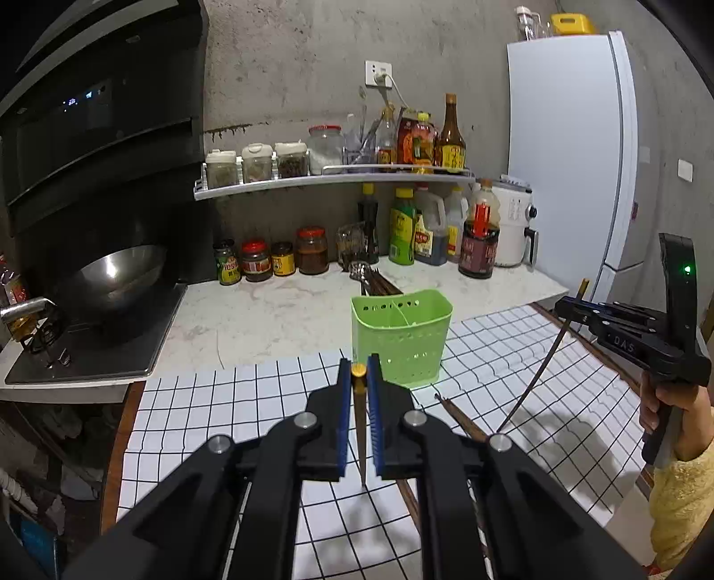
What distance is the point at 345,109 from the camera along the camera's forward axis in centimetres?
66.7

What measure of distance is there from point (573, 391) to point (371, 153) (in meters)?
0.741

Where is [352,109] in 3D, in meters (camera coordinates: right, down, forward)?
(-0.010, -0.567, 0.671)

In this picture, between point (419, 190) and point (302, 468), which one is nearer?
point (302, 468)

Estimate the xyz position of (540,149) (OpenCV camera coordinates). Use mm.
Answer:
(659, -542, 709)

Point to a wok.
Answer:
(116, 277)

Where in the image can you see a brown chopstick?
[360, 428]

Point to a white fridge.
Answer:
(571, 147)

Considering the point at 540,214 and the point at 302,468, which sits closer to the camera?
the point at 302,468

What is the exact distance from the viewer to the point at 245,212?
0.729 metres

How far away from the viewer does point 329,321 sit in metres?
0.601

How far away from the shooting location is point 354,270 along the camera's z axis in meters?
0.780

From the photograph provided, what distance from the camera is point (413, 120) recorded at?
67.0 centimetres

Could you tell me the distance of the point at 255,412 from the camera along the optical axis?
14.60 inches

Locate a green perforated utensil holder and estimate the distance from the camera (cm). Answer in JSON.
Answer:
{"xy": [402, 337], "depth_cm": 36.7}

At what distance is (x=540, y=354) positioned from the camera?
465mm

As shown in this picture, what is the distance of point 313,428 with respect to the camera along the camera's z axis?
0.229 ft

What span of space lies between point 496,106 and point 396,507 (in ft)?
3.979

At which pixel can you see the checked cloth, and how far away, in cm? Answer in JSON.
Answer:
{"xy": [214, 415], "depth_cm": 35.6}

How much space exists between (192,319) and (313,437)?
662mm

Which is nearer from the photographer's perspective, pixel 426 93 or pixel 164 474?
pixel 164 474

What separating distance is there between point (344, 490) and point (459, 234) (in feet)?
2.625
